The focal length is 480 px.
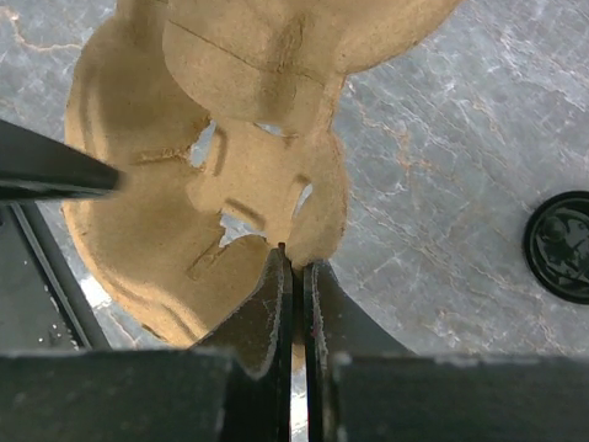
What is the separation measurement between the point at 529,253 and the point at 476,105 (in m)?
0.14

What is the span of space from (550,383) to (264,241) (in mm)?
152

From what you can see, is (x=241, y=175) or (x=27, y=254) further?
(x=27, y=254)

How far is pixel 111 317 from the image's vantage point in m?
0.42

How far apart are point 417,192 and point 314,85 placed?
0.32 metres

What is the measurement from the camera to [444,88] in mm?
417

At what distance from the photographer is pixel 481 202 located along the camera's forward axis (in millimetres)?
405

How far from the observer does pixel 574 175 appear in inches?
15.74

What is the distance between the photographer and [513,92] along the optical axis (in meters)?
0.41

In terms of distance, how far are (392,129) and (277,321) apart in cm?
35.3

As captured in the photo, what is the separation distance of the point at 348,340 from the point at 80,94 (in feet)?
0.37

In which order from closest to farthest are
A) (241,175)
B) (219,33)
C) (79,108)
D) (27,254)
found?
(219,33) → (79,108) → (241,175) → (27,254)

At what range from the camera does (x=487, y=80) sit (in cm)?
41.5

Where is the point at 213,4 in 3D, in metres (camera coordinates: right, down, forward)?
(-0.019, -0.051, 0.110)

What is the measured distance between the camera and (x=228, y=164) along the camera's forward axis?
0.18 metres

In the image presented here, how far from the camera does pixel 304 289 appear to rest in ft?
0.37

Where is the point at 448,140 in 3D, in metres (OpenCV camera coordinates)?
(0.134, -0.070, 0.412)

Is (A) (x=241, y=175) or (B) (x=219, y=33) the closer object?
(B) (x=219, y=33)

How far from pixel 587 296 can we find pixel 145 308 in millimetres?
343

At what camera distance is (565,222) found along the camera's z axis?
38.9 cm

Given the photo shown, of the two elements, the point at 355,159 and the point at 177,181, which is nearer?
the point at 177,181

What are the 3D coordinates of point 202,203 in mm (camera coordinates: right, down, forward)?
(-35, -7, 186)

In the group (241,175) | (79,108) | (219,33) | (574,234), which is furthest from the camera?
(574,234)
